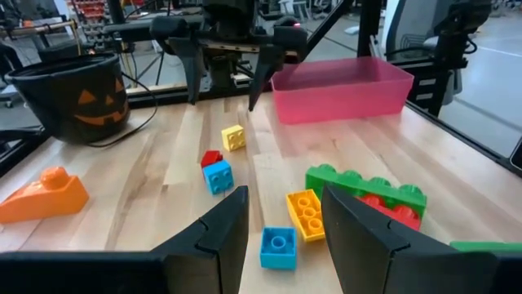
1. If y counts upward from the bottom of the image, does max(y of the small blue brick located at (278, 252), y of the yellow brick located at (232, 134)) equal the y of the small blue brick located at (278, 252)?
no
2. A list sorted from nearest to farthest from the camera puts the yellow brick located at (232, 134) before the small blue brick located at (278, 252). Is that order wrong or correct?
wrong
